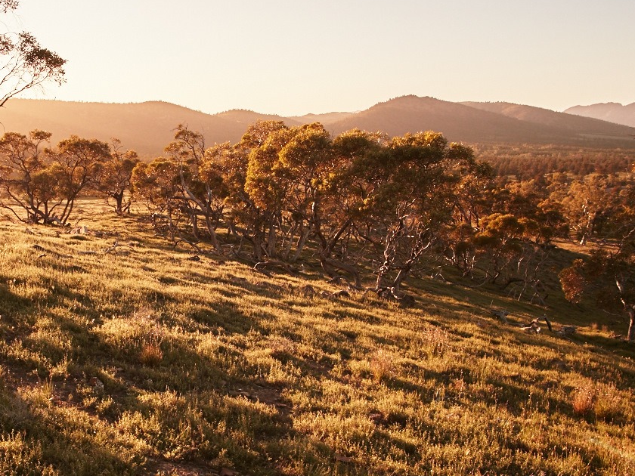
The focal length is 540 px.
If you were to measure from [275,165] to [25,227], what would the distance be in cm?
1901

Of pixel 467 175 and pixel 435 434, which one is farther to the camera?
pixel 467 175

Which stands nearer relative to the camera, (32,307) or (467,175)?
(32,307)

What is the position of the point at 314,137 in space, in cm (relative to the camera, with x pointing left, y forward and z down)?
(60, 3206, -568)

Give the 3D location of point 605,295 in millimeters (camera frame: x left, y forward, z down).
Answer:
(-19026, 45221, 4213)

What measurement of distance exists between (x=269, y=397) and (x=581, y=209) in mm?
82805

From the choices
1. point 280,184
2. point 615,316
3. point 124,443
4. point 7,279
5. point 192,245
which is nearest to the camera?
point 124,443

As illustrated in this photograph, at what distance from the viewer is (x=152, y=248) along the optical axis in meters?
35.1

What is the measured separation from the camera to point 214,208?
4462cm

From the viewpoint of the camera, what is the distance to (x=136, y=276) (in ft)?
66.4

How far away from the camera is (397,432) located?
10046 mm

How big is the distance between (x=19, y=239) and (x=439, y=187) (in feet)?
75.4

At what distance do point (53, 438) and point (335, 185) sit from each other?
2746cm

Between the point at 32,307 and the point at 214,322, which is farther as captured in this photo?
the point at 214,322

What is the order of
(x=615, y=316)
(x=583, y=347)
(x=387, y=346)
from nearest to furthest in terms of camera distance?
(x=387, y=346), (x=583, y=347), (x=615, y=316)

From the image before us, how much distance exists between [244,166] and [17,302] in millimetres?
31314

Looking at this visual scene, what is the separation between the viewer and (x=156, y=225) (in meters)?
48.9

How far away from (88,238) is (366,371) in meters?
26.4

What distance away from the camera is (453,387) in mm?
13743

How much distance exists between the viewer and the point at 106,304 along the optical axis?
14.1m

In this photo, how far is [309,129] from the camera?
33.2 metres

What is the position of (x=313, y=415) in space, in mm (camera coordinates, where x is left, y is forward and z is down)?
(198, 9885, 3187)

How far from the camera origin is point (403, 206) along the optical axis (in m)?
33.0
